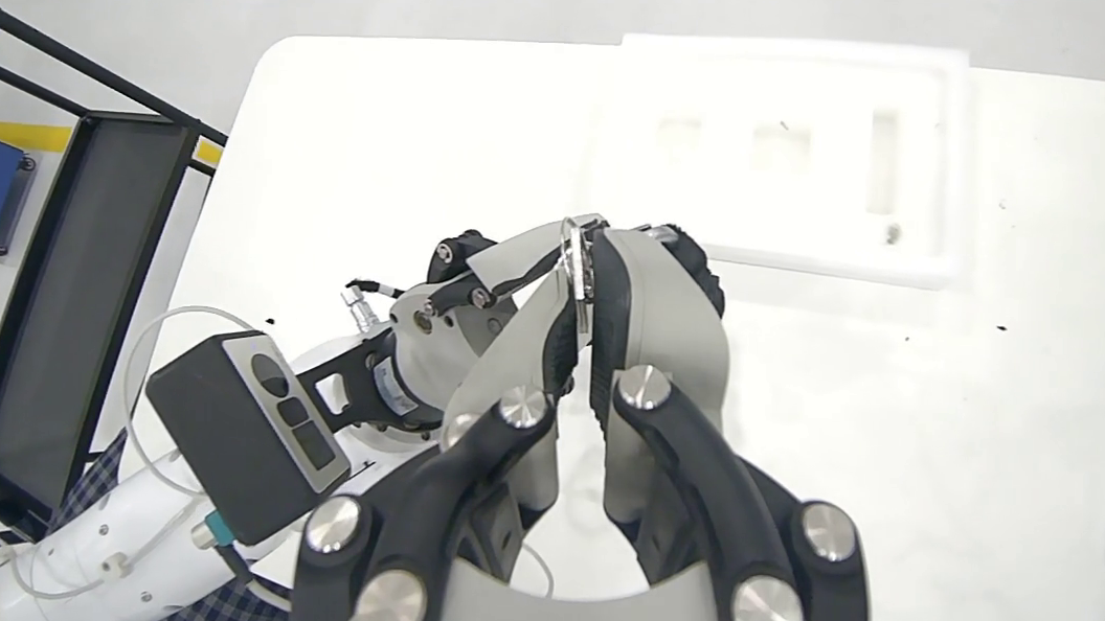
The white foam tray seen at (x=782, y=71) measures 8.3in across.
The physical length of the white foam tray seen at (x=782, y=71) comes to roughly 12.0in.
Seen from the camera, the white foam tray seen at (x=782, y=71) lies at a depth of 17.7in.
